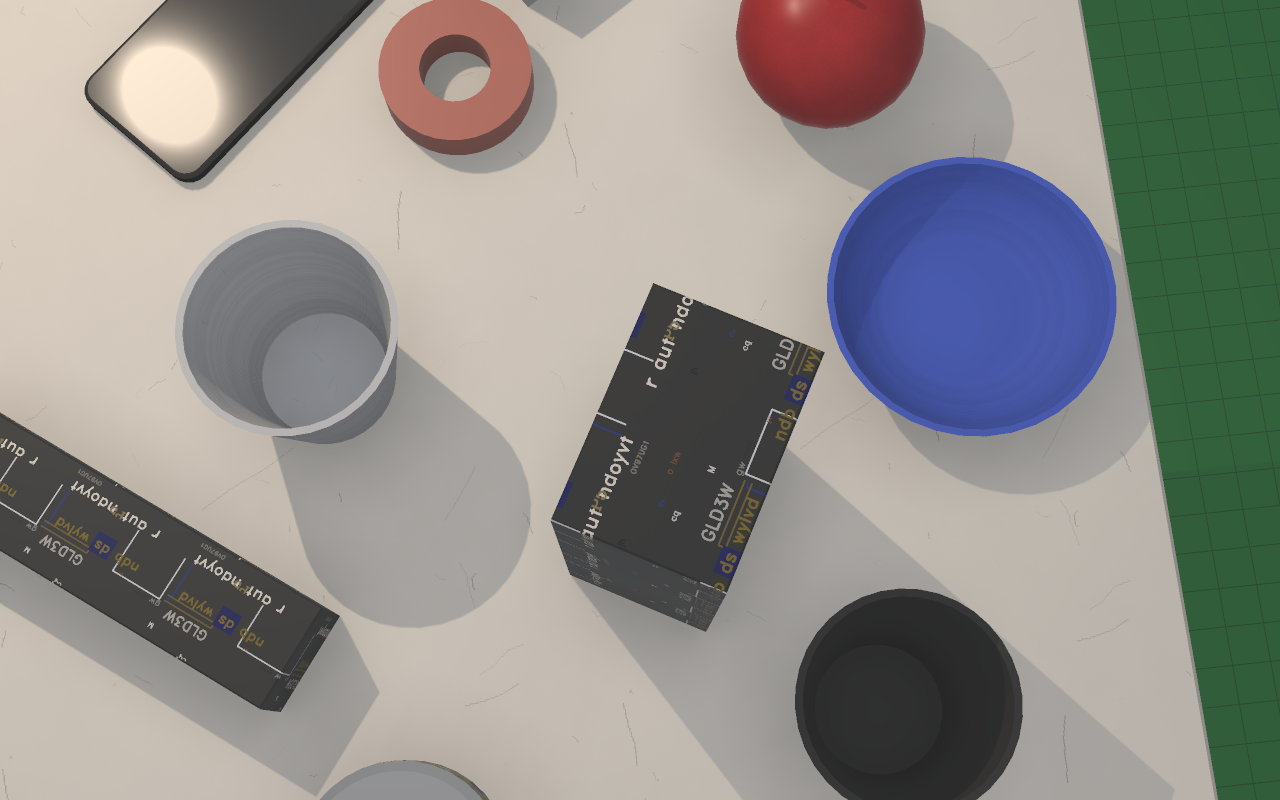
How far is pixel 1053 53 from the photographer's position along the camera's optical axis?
30.39 inches

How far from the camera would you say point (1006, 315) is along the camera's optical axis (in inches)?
29.19

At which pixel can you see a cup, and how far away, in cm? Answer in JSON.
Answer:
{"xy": [290, 333], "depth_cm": 73.9}

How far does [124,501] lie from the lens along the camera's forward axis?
0.687 meters

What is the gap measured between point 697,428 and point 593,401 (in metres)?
0.179

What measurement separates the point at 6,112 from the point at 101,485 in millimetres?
195

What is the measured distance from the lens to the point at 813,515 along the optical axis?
28.61 inches

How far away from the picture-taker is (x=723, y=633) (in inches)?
28.19

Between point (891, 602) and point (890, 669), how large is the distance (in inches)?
3.02

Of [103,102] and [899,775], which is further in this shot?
[103,102]

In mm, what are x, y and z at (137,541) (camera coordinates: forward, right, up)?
(683, -205, -58)

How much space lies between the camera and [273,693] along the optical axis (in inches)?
26.63

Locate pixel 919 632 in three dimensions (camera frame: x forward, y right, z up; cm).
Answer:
(67.8, 11.3, -9.4)

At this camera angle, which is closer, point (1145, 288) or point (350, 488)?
point (350, 488)

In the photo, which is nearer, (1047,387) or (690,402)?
(690,402)

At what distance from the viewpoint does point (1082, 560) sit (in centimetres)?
72.3

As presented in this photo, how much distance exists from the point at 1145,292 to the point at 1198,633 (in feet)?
1.078

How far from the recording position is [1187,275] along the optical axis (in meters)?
1.625
